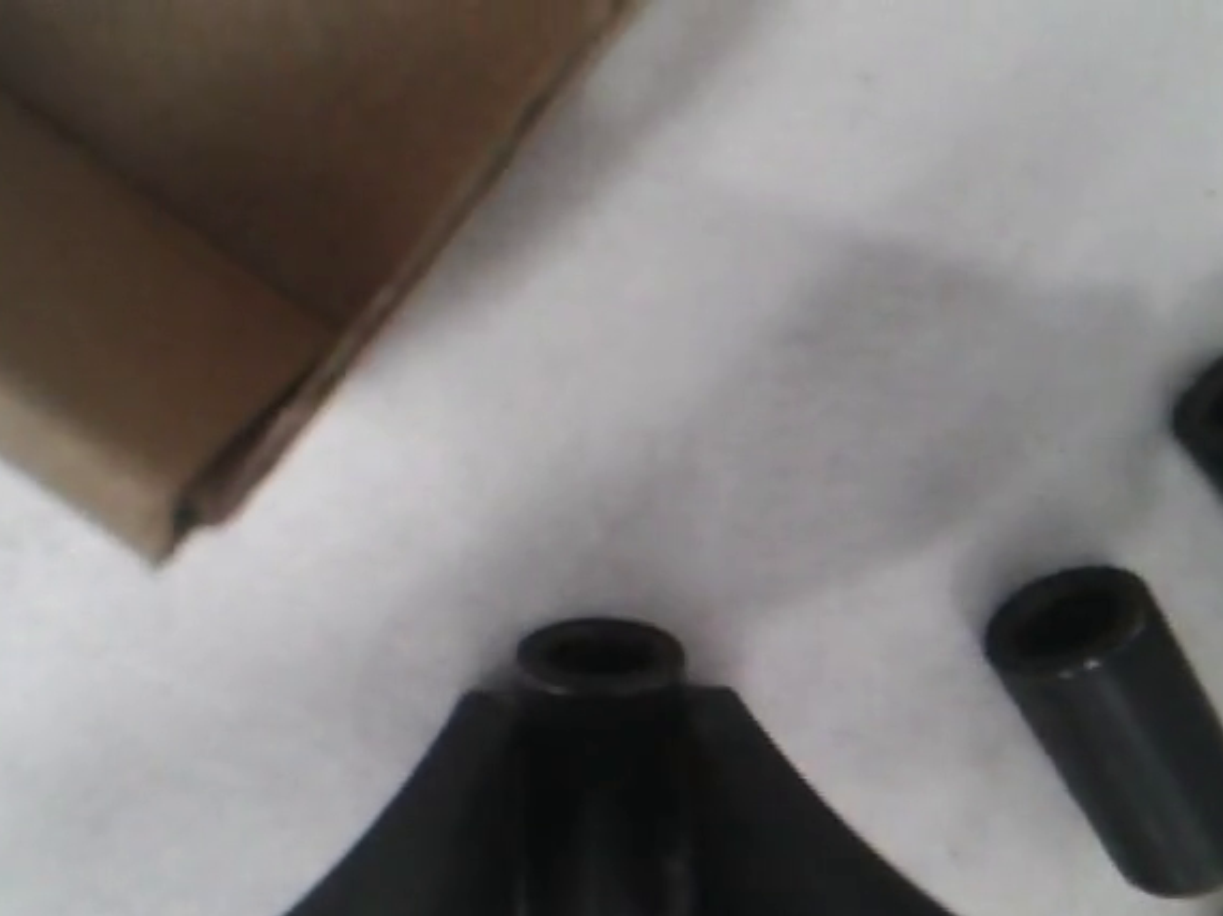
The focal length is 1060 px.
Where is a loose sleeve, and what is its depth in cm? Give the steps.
Position in the image: (1125, 730)
Edge pixels: (1043, 577), (1214, 889)
Size in pixels = √((1214 − 1043)² + (889 − 577)²) = 356 px
Real size ≈ 3.8 cm
Distance = focal length × real size ÷ size in pixels = 1060 × 3.8 ÷ 356 = 11.3 cm
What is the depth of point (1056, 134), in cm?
11.0
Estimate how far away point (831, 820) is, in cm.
8.7
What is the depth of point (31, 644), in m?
0.115
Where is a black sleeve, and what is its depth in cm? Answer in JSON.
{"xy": [603, 799], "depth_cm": 10.4}
